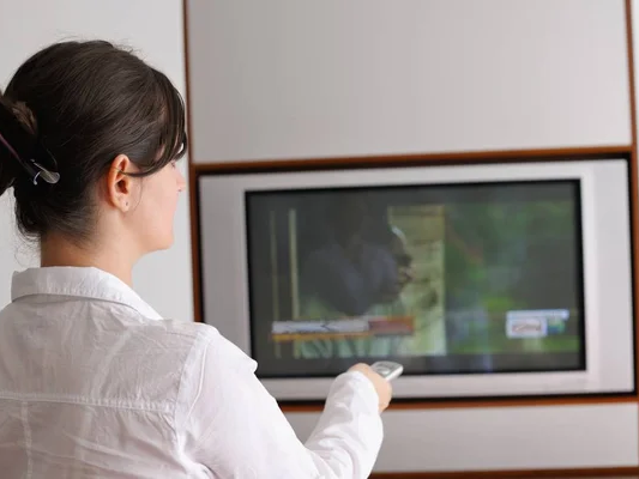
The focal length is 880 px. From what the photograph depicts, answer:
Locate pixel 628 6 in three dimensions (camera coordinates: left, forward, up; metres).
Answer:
(-0.76, 2.15, 0.57)

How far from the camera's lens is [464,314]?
221cm

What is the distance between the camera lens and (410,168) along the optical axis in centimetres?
219

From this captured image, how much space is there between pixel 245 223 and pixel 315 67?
43 cm

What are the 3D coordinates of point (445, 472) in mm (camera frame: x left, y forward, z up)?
(-312, 2177, -579)

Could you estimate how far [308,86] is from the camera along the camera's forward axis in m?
2.19

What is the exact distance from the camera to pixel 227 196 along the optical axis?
2.20 meters

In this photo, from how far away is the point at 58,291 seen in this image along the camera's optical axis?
760mm

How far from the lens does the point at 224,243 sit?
2206 millimetres

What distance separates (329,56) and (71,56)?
1466mm

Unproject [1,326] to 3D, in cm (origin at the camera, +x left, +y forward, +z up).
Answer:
(28, 76, -8)

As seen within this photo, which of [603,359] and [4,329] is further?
[603,359]

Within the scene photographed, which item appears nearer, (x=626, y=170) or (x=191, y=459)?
(x=191, y=459)

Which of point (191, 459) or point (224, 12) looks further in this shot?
point (224, 12)

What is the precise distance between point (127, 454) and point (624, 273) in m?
1.70

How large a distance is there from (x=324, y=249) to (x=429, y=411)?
48 cm

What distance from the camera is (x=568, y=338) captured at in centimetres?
219

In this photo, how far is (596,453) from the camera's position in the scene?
7.08ft

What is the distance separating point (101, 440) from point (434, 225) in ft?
5.19

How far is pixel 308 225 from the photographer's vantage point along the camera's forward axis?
2.22m

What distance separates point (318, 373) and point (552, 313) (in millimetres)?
604
